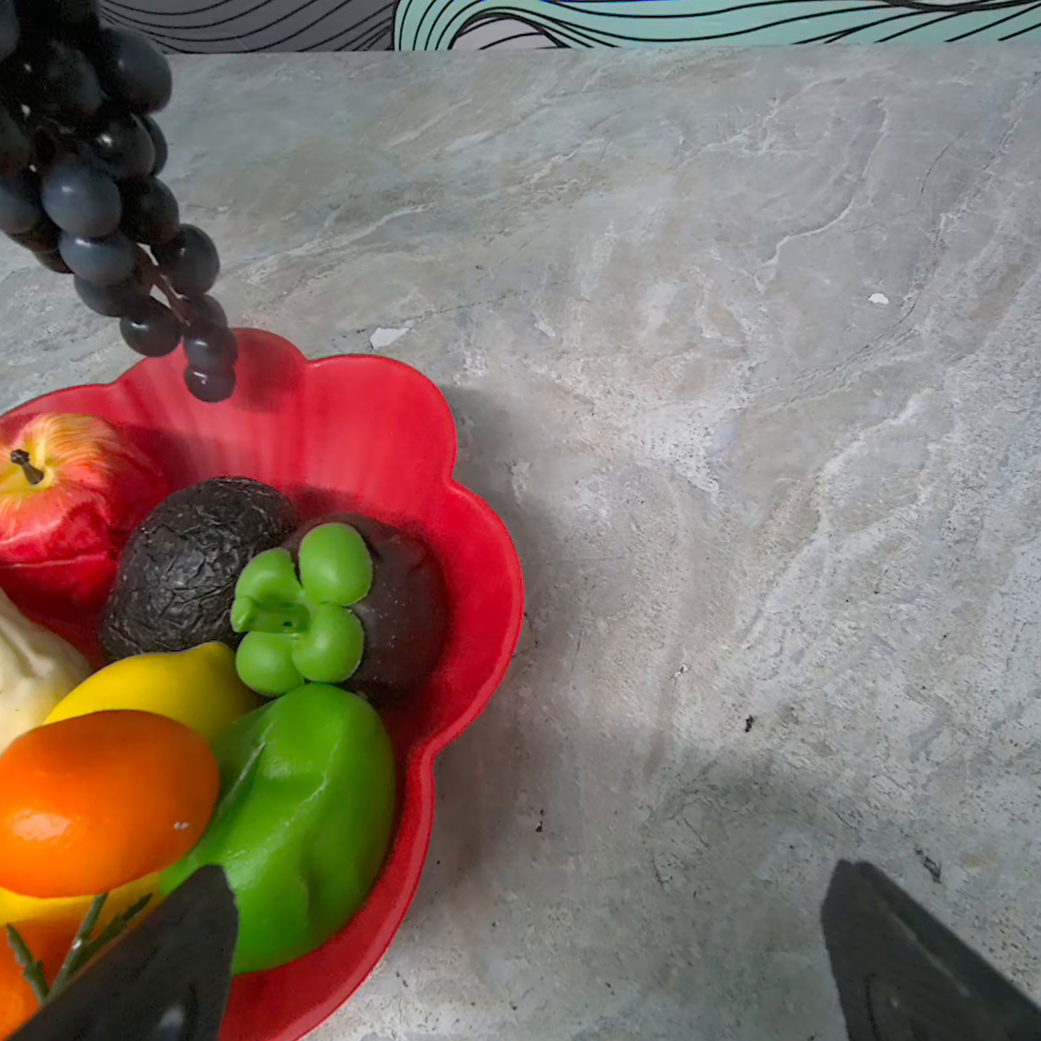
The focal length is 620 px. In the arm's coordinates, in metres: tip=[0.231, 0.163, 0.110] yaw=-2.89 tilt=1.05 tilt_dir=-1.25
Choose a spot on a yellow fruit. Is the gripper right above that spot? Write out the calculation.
Yellow fruit: pixel (187, 687)
Going straight down, the gripper lands at: (565, 937)
Gap right in the picture ≈ -0.102 m
Gap up in the picture ≈ 0.056 m
Picture right, in the arm's axes = (cos(yaw), sin(yaw)) = (cos(-2.89), sin(-2.89)) = (-0.969, -0.249)
Picture up, in the arm's axes = (-sin(yaw), cos(yaw)) = (0.249, -0.969)
Move = gap right × picture right + gap up × picture up = -0.102 × (-0.969, -0.249) + 0.056 × (0.249, -0.969) = (0.113, -0.029) m
Goal = tip + move = (0.231, 0.163) + (0.113, -0.029) = (0.344, 0.134) m
Distance to move = √(0.113² + (-0.029)²) = 0.117 m
Lined up (within 0.02 m)? 0.117 ≥ 0.02, so no
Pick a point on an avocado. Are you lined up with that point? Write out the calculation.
Avocado: pixel (218, 522)
Going straight down, the gripper lands at: (565, 937)
Gap right in the picture ≈ -0.106 m
Gap up in the picture ≈ 0.109 m
Picture right, in the arm's axes = (cos(yaw), sin(yaw)) = (cos(-2.89), sin(-2.89)) = (-0.969, -0.249)
Picture up, in the arm's axes = (-sin(yaw), cos(yaw)) = (0.249, -0.969)
Move = gap right × picture right + gap up × picture up = -0.106 × (-0.969, -0.249) + 0.109 × (0.249, -0.969) = (0.130, -0.079) m
Goal = tip + move = (0.231, 0.163) + (0.130, -0.079) = (0.361, 0.084) m
Distance to move = √(0.130² + (-0.079)²) = 0.152 m
Lined up (within 0.02 m)? 0.152 ≥ 0.02, so no
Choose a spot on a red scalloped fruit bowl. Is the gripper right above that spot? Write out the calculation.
Red scalloped fruit bowl: pixel (340, 427)
Going straight down, the gripper lands at: (565, 937)
Gap right in the picture ≈ -0.082 m
Gap up in the picture ≈ 0.168 m
Picture right, in the arm's axes = (cos(yaw), sin(yaw)) = (cos(-2.89), sin(-2.89)) = (-0.969, -0.249)
Picture up, in the arm's axes = (-sin(yaw), cos(yaw)) = (0.249, -0.969)
Move = gap right × picture right + gap up × picture up = -0.082 × (-0.969, -0.249) + 0.168 × (0.249, -0.969) = (0.121, -0.142) m
Goal = tip + move = (0.231, 0.163) + (0.121, -0.142) = (0.352, 0.021) m
Distance to move = √(0.121² + (-0.142)²) = 0.187 m
Lined up (within 0.02 m)? 0.187 ≥ 0.02, so no
